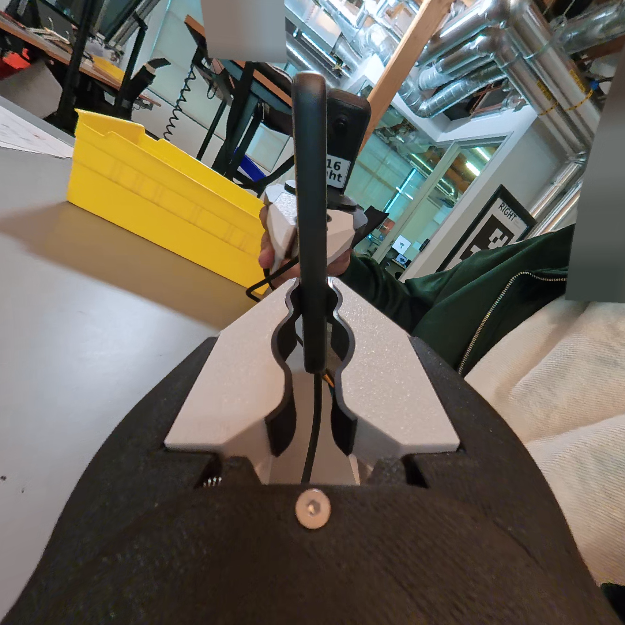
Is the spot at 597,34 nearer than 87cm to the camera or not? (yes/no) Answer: No.
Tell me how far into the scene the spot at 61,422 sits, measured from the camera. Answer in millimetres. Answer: About 159mm.
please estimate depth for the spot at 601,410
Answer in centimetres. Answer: About 23.9cm.
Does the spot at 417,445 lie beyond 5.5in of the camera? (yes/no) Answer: No.
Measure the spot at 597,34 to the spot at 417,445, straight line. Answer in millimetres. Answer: About 3101mm.
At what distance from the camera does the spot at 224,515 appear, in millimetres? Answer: About 50mm.
